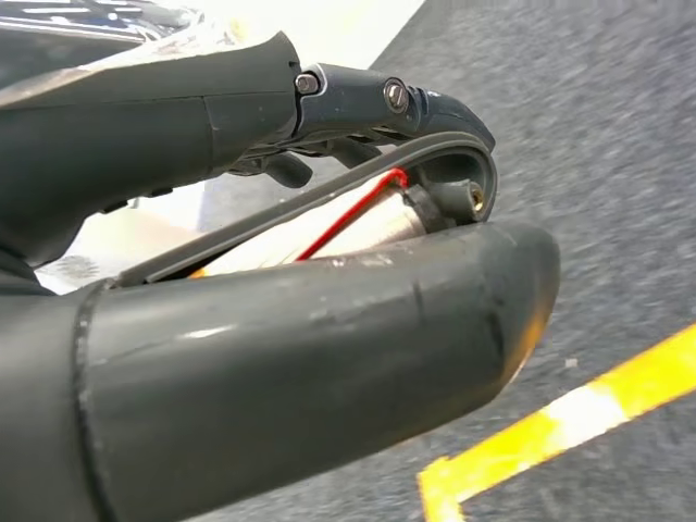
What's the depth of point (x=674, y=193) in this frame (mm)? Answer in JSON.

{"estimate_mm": 655}

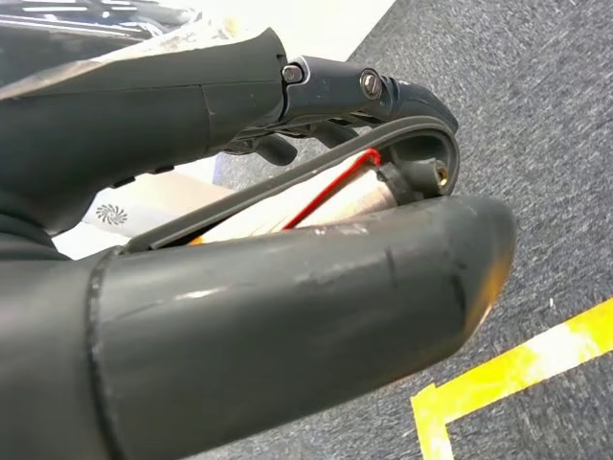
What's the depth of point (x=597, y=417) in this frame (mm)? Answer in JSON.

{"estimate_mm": 540}

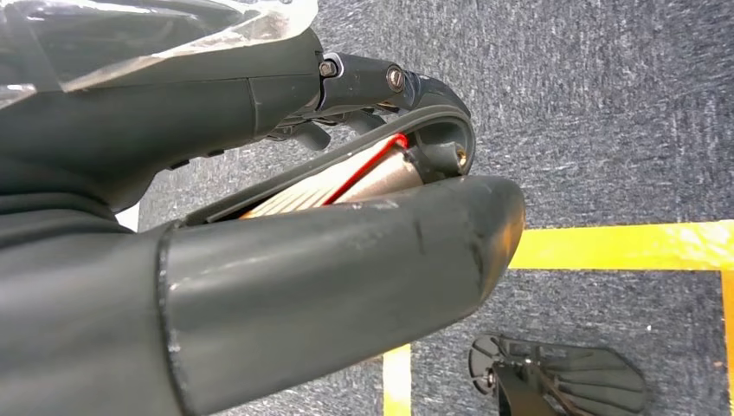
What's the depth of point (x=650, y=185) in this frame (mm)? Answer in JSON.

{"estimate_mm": 559}

